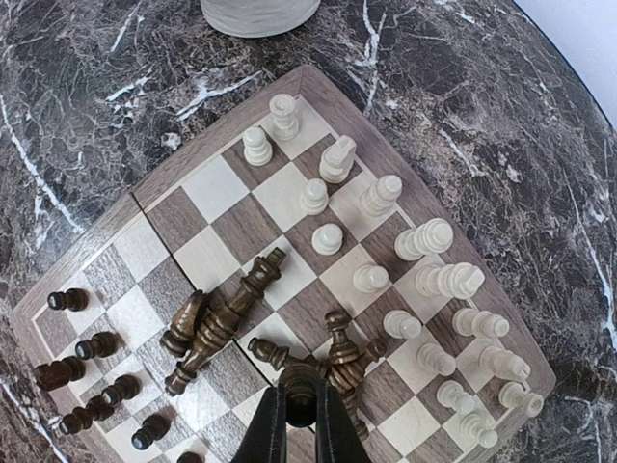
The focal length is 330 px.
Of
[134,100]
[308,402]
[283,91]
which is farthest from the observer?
[134,100]

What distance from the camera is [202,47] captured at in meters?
0.231

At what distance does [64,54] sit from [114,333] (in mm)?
271

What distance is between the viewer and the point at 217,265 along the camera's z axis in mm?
181

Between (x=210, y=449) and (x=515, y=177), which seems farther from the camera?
(x=515, y=177)

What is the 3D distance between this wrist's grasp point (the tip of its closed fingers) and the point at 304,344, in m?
0.081

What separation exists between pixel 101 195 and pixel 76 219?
2.8cm

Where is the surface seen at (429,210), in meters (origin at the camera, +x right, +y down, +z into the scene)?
(0.077, -0.013, 0.187)

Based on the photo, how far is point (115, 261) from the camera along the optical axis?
180mm

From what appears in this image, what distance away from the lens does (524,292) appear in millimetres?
203

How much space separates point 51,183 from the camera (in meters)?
0.215

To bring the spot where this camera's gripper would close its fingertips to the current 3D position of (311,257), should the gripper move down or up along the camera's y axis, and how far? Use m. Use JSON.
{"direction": "up", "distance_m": 0.038}

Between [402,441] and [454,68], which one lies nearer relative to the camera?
[402,441]

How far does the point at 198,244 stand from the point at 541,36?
0.381 metres

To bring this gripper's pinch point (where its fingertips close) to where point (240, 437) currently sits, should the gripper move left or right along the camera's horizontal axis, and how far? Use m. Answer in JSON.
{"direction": "left", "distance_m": 0.035}

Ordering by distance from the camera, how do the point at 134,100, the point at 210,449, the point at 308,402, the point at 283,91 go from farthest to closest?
the point at 134,100, the point at 283,91, the point at 210,449, the point at 308,402

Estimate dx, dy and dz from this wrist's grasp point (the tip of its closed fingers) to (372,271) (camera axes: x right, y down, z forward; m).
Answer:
(0.035, -0.033, 0.061)

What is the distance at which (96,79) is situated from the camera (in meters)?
0.229

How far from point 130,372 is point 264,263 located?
0.110 m

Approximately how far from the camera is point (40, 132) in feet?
0.728

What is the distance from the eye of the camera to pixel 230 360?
0.173m

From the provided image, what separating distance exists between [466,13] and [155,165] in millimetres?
307

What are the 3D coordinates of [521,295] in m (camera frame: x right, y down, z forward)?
(0.163, 0.047, 0.203)

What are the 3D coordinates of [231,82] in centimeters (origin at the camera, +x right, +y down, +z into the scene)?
(-5.0, -11.1, 22.6)

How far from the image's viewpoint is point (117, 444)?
0.164 metres

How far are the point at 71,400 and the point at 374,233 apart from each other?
0.228 meters

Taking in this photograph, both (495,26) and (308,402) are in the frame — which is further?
(495,26)
